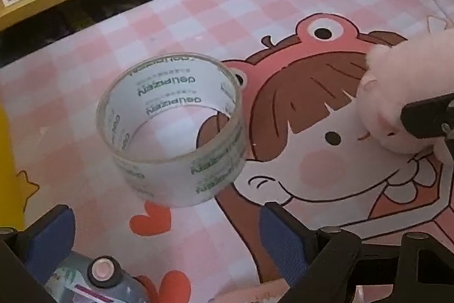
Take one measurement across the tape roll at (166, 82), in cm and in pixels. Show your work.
Actual span ≈ 9.2 cm
Opposite edges: (145, 61), (213, 197)
Apparent span = √((213 − 145)² + (197 − 61)²) = 152 px
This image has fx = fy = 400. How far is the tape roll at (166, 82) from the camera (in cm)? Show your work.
Distance = focal length × actual span / apparent span = 400 × 9.2 / 152 = 24.2 cm
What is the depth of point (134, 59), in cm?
31.7
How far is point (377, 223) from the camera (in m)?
0.18
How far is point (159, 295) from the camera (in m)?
0.19
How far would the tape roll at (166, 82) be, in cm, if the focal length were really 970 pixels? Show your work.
Distance = focal length × actual span / apparent span = 970 × 9.2 / 152 = 58.7 cm
